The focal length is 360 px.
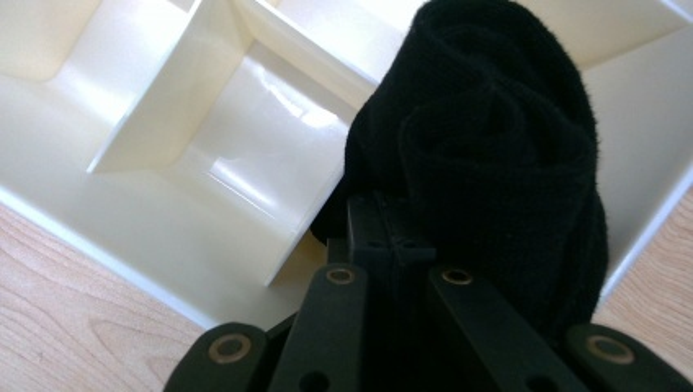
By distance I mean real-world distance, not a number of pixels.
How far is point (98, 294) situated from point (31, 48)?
99 mm

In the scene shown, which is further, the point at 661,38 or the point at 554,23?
the point at 554,23

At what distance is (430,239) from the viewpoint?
80 mm

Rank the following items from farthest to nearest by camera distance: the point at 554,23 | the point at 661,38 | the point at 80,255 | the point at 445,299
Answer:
the point at 80,255
the point at 554,23
the point at 661,38
the point at 445,299

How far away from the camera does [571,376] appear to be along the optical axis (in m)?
0.047

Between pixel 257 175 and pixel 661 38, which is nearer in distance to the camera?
pixel 661 38

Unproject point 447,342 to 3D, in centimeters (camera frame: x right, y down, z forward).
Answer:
(1.8, 2.6, 6.3)

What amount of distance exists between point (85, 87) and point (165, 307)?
95 millimetres

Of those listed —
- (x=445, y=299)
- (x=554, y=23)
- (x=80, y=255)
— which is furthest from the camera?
(x=80, y=255)

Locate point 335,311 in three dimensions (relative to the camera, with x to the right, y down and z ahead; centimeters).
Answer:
(-0.2, 2.0, 6.1)

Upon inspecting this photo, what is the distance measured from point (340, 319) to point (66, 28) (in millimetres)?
159

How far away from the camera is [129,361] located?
0.151m

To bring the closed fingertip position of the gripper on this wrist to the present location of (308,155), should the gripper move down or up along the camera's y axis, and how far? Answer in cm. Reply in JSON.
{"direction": "up", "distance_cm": 2.3}

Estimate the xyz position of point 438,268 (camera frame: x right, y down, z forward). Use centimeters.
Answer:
(1.9, 1.5, 7.4)

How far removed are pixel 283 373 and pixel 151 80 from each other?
0.099 m

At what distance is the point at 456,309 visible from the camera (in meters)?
0.061

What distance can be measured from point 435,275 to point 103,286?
144mm

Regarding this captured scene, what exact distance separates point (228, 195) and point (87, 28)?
0.085 metres

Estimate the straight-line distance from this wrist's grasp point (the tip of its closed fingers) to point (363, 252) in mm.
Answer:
36

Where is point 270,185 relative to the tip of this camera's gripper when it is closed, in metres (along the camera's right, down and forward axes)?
(-0.040, -0.011, 0.035)

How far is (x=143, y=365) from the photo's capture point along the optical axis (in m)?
0.151

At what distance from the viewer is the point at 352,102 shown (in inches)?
5.60

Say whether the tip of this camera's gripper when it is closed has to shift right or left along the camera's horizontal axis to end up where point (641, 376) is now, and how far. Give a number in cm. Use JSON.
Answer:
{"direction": "right", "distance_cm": 3.2}

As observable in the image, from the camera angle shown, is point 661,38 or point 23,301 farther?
point 23,301

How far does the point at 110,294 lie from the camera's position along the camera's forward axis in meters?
0.148

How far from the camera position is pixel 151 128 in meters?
0.124

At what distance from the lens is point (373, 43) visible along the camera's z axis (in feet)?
0.468
